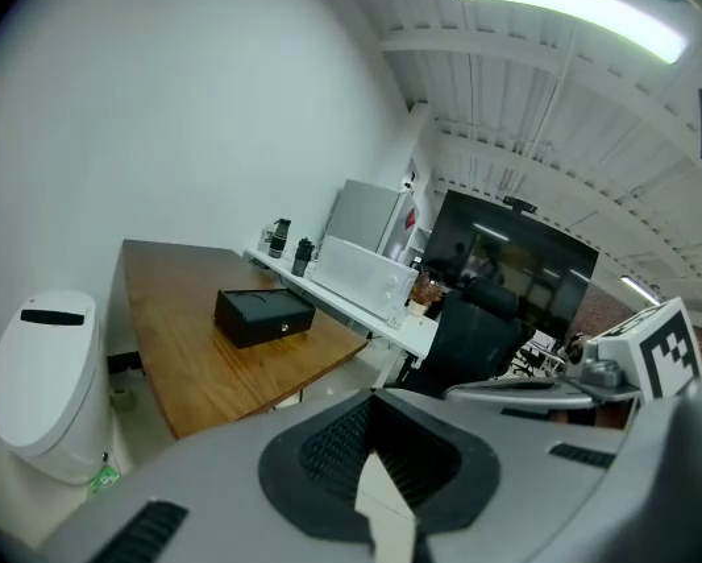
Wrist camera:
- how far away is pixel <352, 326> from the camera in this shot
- 1.53m
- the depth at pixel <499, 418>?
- 0.06m
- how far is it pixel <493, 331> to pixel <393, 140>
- 2.07m
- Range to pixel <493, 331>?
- 0.99m
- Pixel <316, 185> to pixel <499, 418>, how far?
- 1.60m
